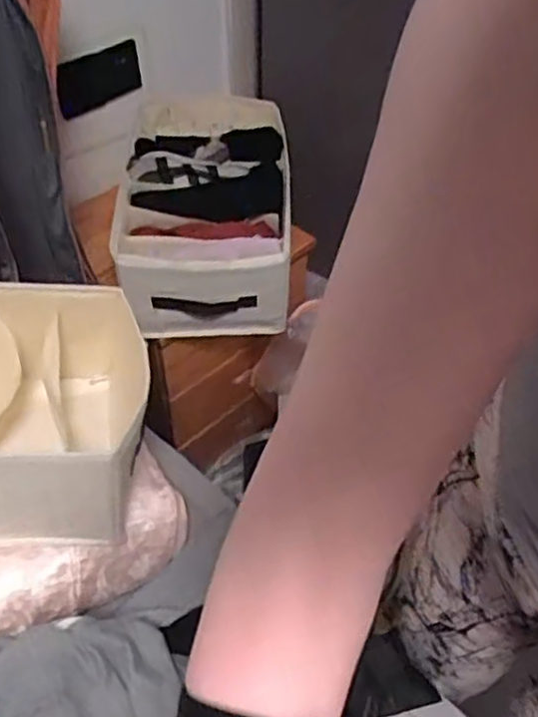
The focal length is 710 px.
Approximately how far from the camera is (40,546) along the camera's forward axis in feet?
2.553

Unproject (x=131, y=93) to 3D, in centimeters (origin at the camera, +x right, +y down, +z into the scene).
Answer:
(-25.8, -49.8, 137.3)

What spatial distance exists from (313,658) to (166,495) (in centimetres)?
55.5

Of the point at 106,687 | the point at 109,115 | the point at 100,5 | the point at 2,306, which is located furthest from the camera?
the point at 109,115

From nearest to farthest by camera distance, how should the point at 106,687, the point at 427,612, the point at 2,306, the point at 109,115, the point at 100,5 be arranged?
the point at 106,687 < the point at 427,612 < the point at 2,306 < the point at 100,5 < the point at 109,115

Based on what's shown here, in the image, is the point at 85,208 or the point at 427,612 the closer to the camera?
the point at 427,612

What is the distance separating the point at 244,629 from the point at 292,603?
0.027m

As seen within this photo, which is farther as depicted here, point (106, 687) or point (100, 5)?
point (100, 5)

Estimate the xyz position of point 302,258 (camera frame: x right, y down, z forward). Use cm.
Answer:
(6.6, -19.2, 137.6)

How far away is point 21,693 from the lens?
2.158ft

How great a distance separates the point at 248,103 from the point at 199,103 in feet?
0.304

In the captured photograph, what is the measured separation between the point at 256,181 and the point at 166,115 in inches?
10.45

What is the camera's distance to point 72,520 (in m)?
0.769

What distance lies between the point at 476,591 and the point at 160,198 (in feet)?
2.637

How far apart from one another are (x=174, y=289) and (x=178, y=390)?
0.286 meters

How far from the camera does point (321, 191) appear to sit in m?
1.396

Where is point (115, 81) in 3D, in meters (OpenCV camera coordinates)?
(-0.277, -0.502, 1.328)

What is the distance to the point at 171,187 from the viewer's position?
1.198m

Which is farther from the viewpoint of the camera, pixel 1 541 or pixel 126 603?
pixel 126 603

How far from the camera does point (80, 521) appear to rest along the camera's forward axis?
2.520 feet

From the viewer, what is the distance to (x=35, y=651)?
2.220 feet

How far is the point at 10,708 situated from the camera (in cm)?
65.0

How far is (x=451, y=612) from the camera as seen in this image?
70.2 centimetres
